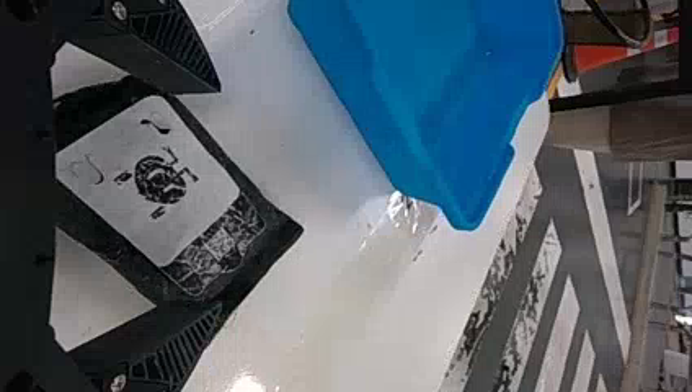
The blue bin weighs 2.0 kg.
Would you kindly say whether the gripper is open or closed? The gripper's fingers are apart, with a packet between them.
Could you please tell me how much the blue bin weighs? 2.0 kg
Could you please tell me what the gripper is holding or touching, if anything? The gripper appears to be holding a black packet with a pale label between its fingers.
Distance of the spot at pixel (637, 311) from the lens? 5.5 m
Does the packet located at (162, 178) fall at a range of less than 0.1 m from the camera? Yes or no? no
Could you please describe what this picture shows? A dark gripper is at the left with a black, pale-labelled packet between its fingers, above a white surface with a blue plastic bin on it, and a floor with striped markings is visible beyond.
